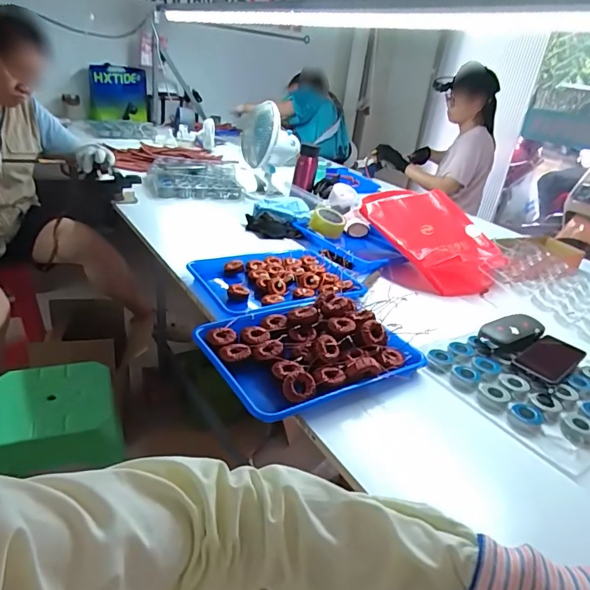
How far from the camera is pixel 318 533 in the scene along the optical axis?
0.32 m

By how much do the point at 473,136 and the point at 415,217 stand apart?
92.8 centimetres

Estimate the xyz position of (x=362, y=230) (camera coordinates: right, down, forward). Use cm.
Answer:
(19.4, -18.5, 132.3)

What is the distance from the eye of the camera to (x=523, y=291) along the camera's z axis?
40.38 inches

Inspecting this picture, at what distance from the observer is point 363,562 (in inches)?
12.23

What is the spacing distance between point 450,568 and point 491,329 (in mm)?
602

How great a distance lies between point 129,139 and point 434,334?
203.1cm

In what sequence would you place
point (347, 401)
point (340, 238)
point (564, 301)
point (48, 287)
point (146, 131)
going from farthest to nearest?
point (146, 131)
point (48, 287)
point (340, 238)
point (564, 301)
point (347, 401)

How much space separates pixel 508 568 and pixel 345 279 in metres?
0.76

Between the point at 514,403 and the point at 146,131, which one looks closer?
the point at 514,403

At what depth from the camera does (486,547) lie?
0.31m

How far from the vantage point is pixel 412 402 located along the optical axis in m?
0.73

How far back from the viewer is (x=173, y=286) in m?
1.62

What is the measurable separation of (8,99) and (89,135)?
1.08m

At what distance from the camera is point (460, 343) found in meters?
0.84

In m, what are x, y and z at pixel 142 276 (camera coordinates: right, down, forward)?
(-0.538, -0.067, 1.634)

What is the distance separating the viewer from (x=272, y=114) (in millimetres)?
1485

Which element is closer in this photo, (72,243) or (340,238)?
(340,238)

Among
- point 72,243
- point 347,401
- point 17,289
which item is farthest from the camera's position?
point 17,289

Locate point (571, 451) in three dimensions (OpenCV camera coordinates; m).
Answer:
(0.384, 0.217, 0.647)

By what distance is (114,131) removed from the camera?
2441 mm

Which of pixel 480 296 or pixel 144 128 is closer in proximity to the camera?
pixel 480 296

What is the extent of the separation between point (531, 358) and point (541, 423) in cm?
15.0
